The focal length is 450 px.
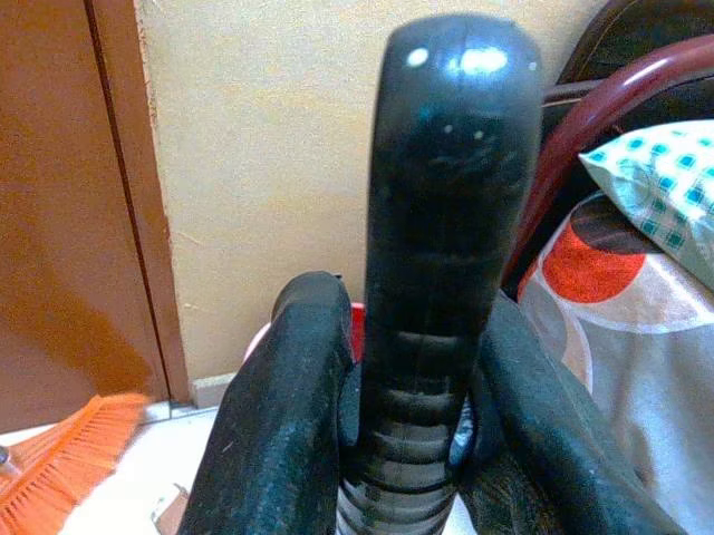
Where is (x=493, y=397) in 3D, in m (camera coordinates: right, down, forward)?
(0.020, 0.020, 0.066)

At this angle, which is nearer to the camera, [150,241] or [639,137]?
[639,137]

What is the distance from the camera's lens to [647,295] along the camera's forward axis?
49.6 cm

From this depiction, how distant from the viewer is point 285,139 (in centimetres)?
56.2

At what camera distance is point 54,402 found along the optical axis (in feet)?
2.527

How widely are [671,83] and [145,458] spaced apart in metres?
0.953

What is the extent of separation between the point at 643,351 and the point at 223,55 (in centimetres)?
55.4

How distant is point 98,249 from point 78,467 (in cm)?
40.5

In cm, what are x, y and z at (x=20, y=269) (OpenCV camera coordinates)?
(-42.9, 1.1, 57.7)

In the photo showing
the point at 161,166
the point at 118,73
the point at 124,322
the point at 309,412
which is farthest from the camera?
the point at 124,322

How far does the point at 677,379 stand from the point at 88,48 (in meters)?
0.676

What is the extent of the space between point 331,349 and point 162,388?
2.844 feet

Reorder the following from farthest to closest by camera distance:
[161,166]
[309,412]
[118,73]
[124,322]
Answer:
[124,322] → [161,166] → [118,73] → [309,412]

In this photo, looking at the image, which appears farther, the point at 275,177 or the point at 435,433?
the point at 275,177

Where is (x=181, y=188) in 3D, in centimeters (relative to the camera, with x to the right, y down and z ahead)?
(-21.9, -8.9, 56.6)

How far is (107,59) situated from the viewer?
442 mm

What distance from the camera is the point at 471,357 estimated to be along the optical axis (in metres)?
0.061

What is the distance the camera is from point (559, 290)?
0.596 meters

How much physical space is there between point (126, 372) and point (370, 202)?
33.11 inches

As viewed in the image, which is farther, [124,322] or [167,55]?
[124,322]

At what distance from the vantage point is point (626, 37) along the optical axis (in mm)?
575

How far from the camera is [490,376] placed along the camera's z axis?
0.068m

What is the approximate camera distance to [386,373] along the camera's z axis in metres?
0.063
